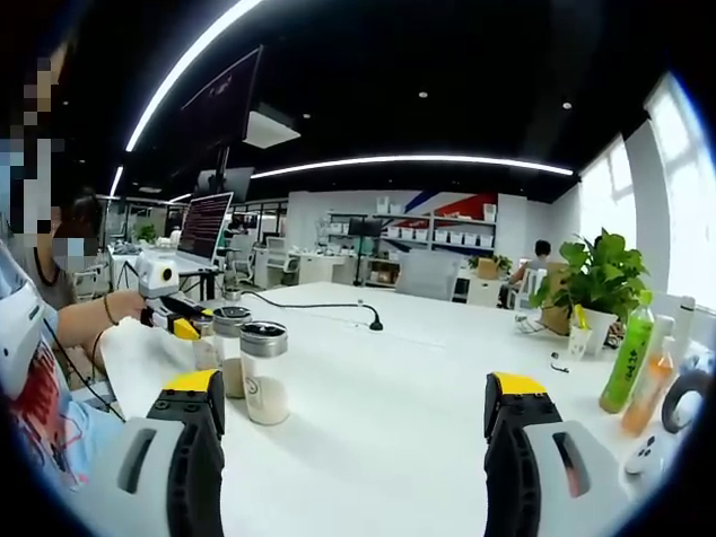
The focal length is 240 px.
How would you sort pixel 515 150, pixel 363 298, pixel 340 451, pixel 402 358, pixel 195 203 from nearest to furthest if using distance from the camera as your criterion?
pixel 340 451 < pixel 402 358 < pixel 195 203 < pixel 363 298 < pixel 515 150

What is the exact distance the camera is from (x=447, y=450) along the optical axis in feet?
0.661

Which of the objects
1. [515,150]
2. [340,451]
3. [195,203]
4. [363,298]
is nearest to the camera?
[340,451]

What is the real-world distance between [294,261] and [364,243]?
1430 mm

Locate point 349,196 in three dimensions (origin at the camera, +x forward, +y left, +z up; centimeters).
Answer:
(544.0, 19.8, 168.8)

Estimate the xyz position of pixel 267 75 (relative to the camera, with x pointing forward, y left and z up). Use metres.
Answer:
(1.692, 0.919, 1.972)

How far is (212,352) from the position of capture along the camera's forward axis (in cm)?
31.3

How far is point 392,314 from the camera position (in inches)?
32.51

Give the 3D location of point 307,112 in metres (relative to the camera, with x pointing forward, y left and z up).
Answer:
(2.519, 0.636, 1.994)

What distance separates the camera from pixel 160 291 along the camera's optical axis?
0.310 metres

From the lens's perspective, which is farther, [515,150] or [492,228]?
[492,228]

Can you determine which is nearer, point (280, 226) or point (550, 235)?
point (550, 235)

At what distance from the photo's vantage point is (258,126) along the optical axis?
2.615 metres

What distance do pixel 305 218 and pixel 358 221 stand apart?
1938 mm

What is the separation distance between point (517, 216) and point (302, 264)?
4.419 metres

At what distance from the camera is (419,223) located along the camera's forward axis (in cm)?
510.3

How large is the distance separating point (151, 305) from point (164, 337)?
13.9 centimetres

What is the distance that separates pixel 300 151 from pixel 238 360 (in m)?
4.321

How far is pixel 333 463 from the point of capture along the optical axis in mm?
184

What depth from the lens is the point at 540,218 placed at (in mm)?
3942

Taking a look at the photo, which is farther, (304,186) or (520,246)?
(304,186)

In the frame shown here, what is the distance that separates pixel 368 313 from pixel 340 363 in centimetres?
39.2

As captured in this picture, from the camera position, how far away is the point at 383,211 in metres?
5.363
